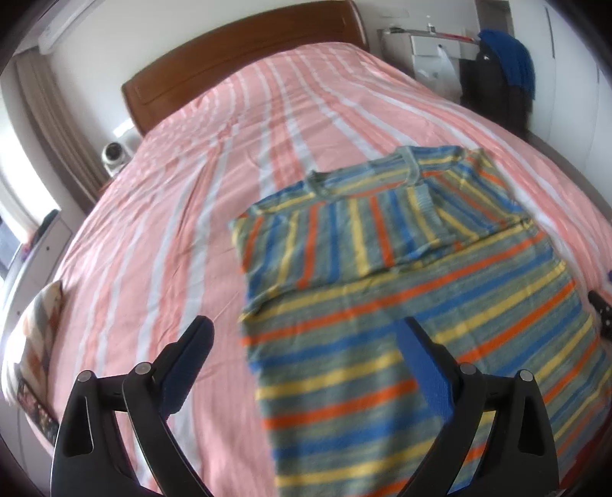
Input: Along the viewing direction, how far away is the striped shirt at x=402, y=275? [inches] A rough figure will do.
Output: 9 inches
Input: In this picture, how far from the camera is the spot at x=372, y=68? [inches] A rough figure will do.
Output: 37 inches
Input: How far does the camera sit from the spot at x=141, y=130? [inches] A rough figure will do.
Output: 54 inches
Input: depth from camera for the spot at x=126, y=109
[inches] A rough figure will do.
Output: 47 inches
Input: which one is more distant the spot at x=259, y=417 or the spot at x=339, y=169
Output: the spot at x=339, y=169
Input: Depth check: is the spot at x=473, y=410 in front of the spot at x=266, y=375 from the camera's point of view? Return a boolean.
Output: true
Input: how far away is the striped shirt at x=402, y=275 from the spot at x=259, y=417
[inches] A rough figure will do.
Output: 7 inches
